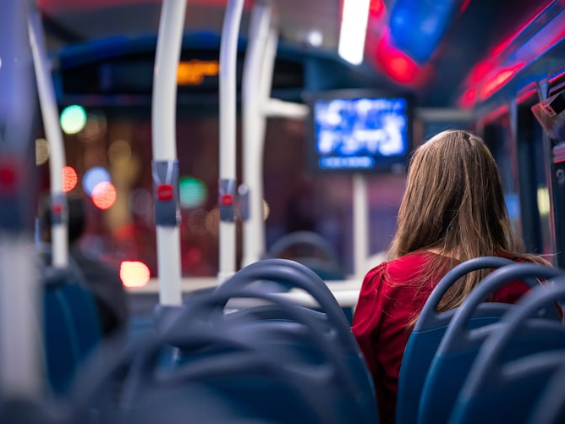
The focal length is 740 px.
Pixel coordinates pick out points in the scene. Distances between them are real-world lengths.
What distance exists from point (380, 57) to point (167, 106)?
322 centimetres

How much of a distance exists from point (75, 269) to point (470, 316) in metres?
3.57

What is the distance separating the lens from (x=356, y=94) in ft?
19.1

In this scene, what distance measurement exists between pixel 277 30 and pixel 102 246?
3531mm

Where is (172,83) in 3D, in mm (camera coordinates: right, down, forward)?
(-455, -534, 3100)

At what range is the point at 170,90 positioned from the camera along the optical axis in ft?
10.1

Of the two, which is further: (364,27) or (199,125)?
(199,125)

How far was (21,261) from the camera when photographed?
105 centimetres

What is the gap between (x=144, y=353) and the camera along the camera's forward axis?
1069 mm

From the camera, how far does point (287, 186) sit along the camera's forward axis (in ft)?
25.7

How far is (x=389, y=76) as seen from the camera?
6546 mm

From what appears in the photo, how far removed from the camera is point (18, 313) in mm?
1056

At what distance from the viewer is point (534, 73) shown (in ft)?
9.81

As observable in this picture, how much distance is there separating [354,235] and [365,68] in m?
1.53

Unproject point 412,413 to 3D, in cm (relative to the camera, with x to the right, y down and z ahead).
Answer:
(32, 50, 181)

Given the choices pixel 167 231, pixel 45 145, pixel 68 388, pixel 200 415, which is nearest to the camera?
pixel 200 415

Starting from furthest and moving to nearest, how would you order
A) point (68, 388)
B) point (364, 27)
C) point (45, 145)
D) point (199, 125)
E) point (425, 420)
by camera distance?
point (199, 125) → point (45, 145) → point (364, 27) → point (68, 388) → point (425, 420)

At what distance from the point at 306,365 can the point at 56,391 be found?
10.3ft

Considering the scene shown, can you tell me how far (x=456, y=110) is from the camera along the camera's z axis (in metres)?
5.03

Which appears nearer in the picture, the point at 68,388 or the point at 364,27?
the point at 68,388

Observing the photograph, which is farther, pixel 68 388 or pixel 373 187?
pixel 373 187

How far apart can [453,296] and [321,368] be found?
0.79m

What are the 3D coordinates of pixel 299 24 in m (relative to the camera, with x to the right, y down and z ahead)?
(0.15, -1.59, 6.32)
